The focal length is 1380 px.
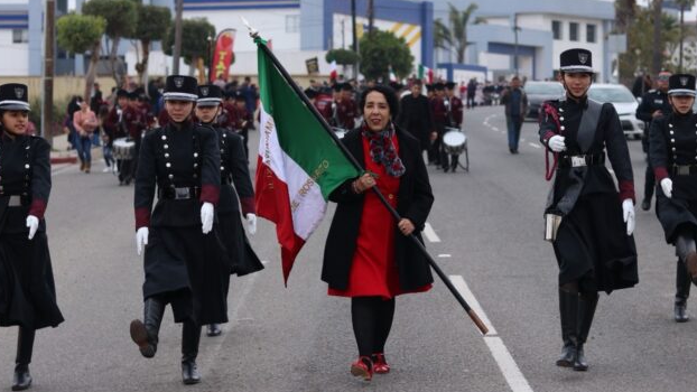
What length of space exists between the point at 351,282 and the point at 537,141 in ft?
102

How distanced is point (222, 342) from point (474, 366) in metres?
2.11

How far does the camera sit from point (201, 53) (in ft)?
247

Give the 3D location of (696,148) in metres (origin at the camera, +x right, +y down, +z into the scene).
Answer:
(2.67, -0.37, 10.58)

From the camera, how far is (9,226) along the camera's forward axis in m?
8.59

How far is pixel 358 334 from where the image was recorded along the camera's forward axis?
27.6 ft

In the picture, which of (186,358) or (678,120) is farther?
(678,120)

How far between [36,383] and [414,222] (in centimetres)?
254

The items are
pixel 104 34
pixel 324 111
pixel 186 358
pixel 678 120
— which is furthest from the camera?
pixel 104 34

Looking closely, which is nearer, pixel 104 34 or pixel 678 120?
pixel 678 120

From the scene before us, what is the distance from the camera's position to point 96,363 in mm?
9190

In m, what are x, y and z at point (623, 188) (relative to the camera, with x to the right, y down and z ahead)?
(1.75, -0.05, 8.78)

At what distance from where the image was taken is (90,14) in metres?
61.7

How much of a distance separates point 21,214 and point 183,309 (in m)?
1.22

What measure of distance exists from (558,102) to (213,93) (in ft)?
13.5

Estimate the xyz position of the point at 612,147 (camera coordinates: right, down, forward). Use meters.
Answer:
(1.68, -0.31, 8.80)

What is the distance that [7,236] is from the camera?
8574 millimetres

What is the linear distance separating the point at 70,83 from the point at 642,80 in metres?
31.0

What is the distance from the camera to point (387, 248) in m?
8.50

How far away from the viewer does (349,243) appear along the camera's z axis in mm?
8451

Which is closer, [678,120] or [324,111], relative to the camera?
[678,120]

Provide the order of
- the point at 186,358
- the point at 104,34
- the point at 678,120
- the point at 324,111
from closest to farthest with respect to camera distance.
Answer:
the point at 186,358, the point at 678,120, the point at 324,111, the point at 104,34

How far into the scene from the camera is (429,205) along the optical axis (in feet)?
28.2
